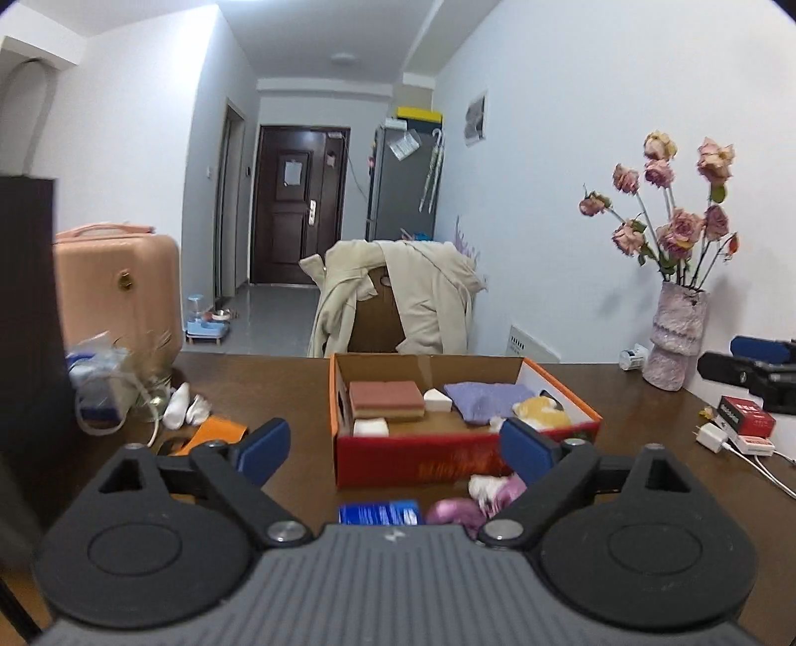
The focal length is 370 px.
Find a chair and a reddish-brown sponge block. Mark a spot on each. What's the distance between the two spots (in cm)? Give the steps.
Chair: at (376, 318), depth ≈ 121.1 cm
Reddish-brown sponge block: at (386, 400), depth ≈ 50.2 cm
Gap in the image plane ≈ 14.6 cm
Depth gap = 121.1 - 50.2 = 70.9 cm
Straight-line distance = √(gap in the image plane² + depth gap²) = √(14.6² + 70.9²) = 72.4 cm
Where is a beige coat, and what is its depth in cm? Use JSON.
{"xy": [423, 293], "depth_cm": 121.1}
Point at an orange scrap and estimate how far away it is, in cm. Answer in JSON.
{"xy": [219, 430], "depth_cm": 39.3}
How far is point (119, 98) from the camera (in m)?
1.817
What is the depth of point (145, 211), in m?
2.185
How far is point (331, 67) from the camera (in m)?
3.283
